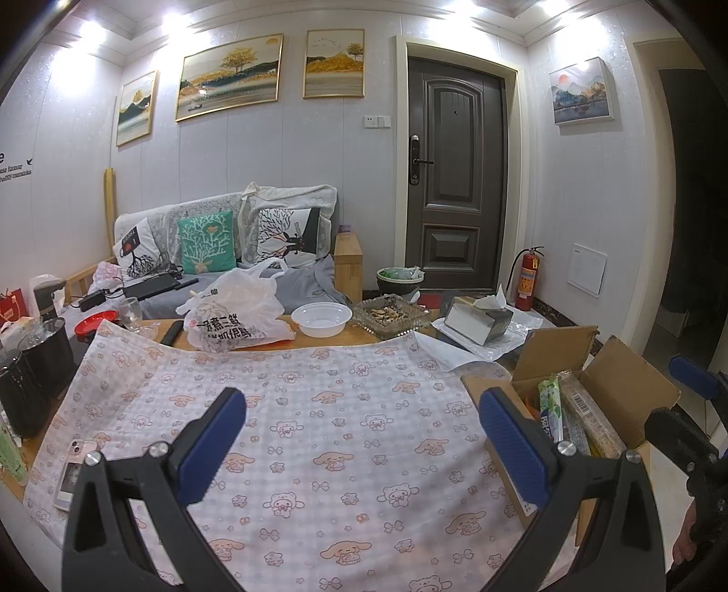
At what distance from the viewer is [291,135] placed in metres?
1.536

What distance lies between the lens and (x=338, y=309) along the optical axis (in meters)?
0.685

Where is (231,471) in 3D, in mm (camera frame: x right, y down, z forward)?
(-169, 209, 284)

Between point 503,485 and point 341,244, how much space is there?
4.152 feet

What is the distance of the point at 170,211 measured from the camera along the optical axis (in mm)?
1496

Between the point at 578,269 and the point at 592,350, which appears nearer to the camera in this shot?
the point at 592,350

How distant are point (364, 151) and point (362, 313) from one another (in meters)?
1.431

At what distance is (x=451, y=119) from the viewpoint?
1743 millimetres

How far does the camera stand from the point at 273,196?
1.585m

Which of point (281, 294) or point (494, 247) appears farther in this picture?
point (494, 247)

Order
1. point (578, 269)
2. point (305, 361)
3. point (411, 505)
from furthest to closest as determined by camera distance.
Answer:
1. point (578, 269)
2. point (305, 361)
3. point (411, 505)

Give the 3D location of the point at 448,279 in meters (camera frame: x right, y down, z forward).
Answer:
(0.720, -0.240, 2.271)

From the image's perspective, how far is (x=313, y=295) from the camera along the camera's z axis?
1.212 metres

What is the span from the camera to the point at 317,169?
5.406 ft

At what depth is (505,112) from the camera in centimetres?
169.0

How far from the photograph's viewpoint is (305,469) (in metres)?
0.306

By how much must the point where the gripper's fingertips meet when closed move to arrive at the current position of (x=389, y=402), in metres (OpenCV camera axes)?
(0.043, 0.118, 0.301)

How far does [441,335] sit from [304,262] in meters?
1.179

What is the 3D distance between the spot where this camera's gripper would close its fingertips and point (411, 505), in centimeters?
23.6

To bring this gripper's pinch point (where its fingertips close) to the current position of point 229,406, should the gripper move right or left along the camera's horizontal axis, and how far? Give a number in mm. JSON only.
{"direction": "left", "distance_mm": 52}

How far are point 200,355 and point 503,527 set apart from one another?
61.1cm

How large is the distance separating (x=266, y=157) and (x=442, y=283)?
1.679 m

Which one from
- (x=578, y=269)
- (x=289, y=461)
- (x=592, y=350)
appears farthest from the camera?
(x=578, y=269)

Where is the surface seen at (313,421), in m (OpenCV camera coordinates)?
(-0.074, 0.168, 0.387)

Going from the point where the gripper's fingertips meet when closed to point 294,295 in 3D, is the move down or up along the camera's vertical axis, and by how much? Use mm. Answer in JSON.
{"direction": "up", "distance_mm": 93}

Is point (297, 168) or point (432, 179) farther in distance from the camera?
point (432, 179)

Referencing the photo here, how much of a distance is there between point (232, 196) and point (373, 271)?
1.090m
